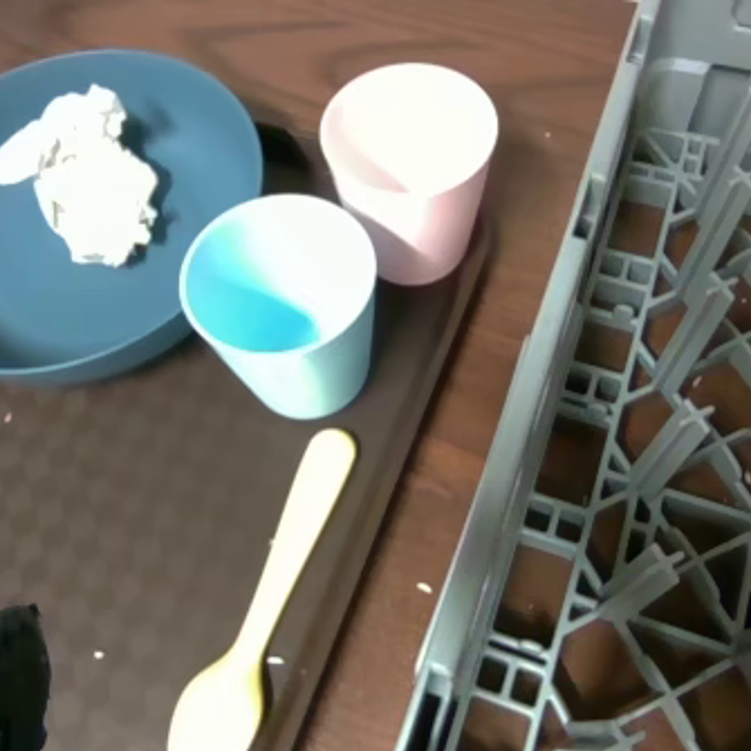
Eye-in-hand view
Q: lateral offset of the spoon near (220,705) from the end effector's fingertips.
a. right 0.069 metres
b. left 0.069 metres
b.
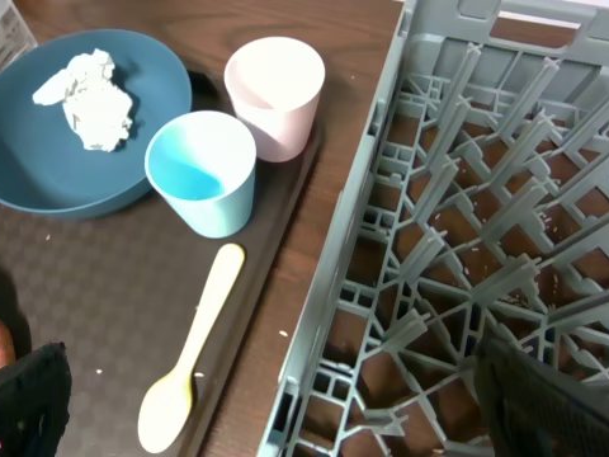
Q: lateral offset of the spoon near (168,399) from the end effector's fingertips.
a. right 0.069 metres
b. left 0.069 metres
b.
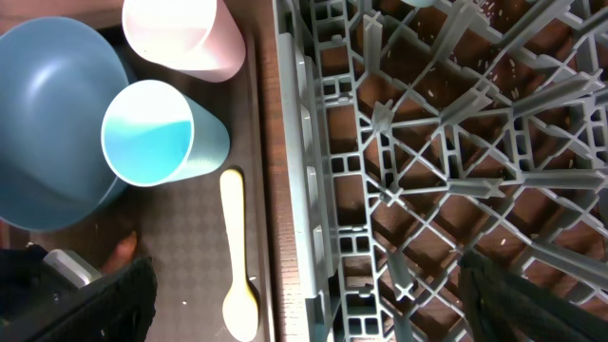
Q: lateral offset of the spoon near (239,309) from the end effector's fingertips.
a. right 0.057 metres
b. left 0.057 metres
b.
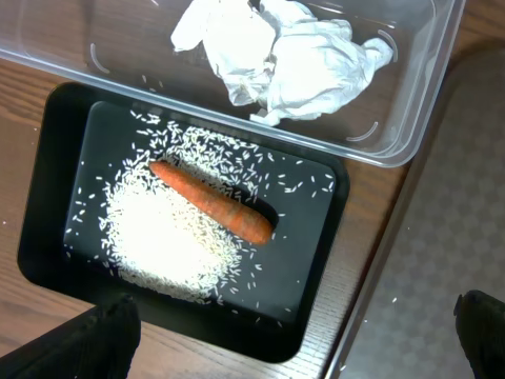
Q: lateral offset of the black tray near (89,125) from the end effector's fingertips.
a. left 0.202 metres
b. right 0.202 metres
a.
